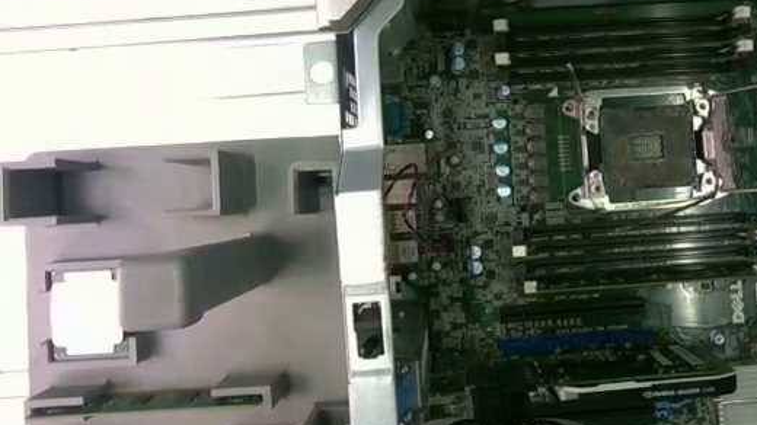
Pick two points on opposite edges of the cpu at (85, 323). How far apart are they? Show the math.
True span ≈ 5.1 cm
Endpoints: (82, 271), (88, 355)
Span in pixels = √((88 - 82)² + (355 - 271)²) = 84 px
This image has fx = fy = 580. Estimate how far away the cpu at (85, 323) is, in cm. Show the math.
Distance = focal length · true span / span in pixels = 580 · 5.1 / 84 = 35.2 cm
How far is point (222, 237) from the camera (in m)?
0.36
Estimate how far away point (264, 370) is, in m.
0.36
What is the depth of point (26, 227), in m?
0.36
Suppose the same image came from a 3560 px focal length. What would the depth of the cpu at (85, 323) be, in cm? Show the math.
Distance = focal length · true span / span in pixels = 3560 · 5.1 / 84 = 216.1 cm
